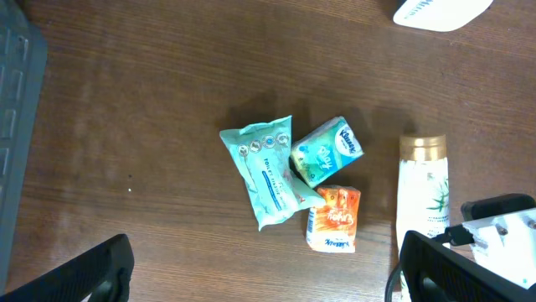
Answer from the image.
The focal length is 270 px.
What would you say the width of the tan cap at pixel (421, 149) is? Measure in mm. Roughly 27 millimetres.
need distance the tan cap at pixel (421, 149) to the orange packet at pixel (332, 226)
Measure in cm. It comes to 13.5 centimetres.
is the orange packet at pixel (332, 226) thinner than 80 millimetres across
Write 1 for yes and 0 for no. 1
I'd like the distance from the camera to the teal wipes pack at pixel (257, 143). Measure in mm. 293 millimetres from the camera.
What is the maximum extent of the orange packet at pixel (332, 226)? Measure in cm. It's 7.8 centimetres long.
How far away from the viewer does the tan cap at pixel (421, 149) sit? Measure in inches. Roughly 12.2 inches.
